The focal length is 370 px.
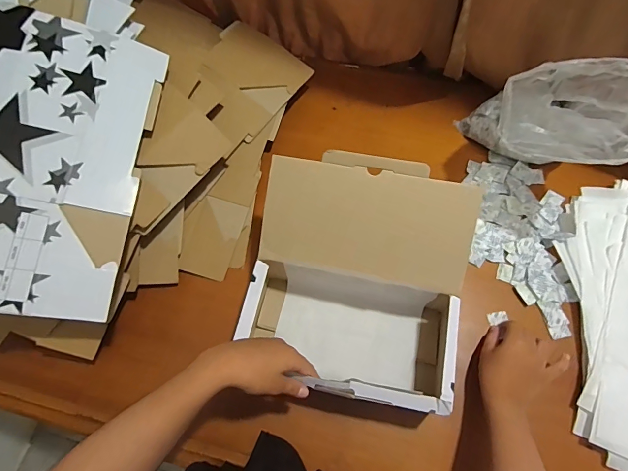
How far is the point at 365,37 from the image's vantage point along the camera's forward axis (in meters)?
0.694

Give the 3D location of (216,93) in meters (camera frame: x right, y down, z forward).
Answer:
(-0.169, -0.245, 0.641)

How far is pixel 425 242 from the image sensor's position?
1.602ft

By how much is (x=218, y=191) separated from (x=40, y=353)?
370mm

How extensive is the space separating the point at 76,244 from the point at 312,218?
12.27 inches

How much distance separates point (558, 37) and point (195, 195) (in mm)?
632

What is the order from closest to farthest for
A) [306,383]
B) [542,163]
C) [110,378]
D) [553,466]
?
[306,383] < [553,466] < [110,378] < [542,163]

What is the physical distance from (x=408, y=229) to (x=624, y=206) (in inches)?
14.74

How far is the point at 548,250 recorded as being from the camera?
59.7 centimetres

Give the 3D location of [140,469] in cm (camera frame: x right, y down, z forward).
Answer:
(-15.5, 21.0, 33.1)

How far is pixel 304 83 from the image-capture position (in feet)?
2.348

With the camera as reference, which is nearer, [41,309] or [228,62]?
[41,309]

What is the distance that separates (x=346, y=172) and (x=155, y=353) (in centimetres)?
40.2

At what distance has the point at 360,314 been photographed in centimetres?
58.6

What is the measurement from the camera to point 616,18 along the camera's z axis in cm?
50.9

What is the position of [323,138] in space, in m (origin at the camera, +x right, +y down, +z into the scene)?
(0.017, -0.185, 0.707)

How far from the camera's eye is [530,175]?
649 mm

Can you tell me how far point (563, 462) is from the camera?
1.625 ft

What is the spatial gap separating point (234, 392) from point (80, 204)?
33.4 cm

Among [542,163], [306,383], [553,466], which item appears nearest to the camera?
[306,383]

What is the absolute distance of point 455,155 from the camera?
2.239 ft

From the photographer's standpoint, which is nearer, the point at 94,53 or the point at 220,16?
the point at 94,53

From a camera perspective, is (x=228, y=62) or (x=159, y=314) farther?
(x=228, y=62)
